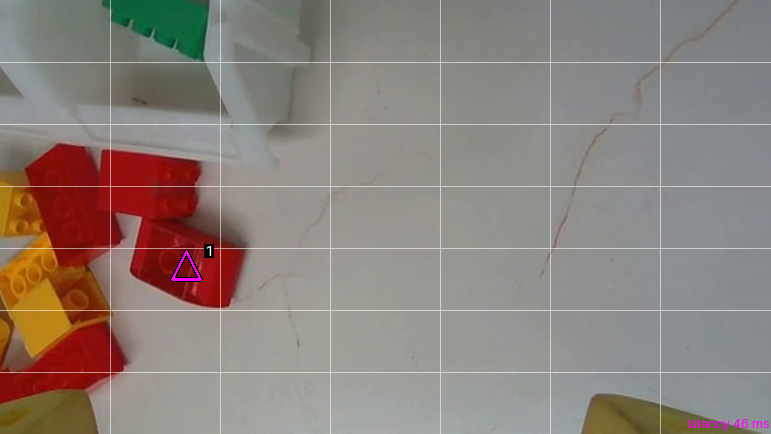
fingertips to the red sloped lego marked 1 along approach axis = 7.0 inches
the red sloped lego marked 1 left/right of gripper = Left
